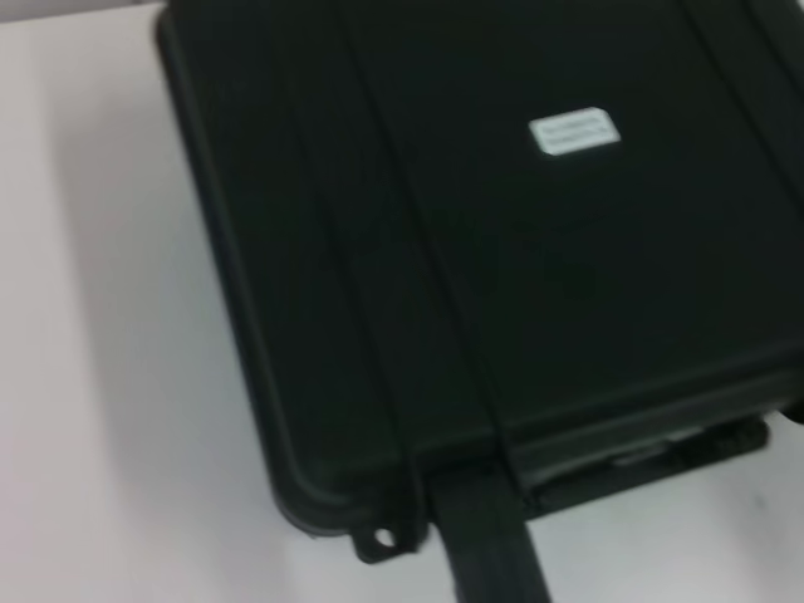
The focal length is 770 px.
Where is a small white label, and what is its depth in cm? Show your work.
Location: (584, 128)
Edges: (536, 140), (612, 123)
Span in the image = √((612 - 536)² + (140 - 123)²) = 78 px
Real span ≈ 2.9 cm
Distance from the camera = focal length · real span / span in the image = 770 · 2.9 / 78 = 28.6 cm
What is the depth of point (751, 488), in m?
0.348
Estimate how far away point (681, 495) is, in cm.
34.2
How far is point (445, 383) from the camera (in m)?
0.232
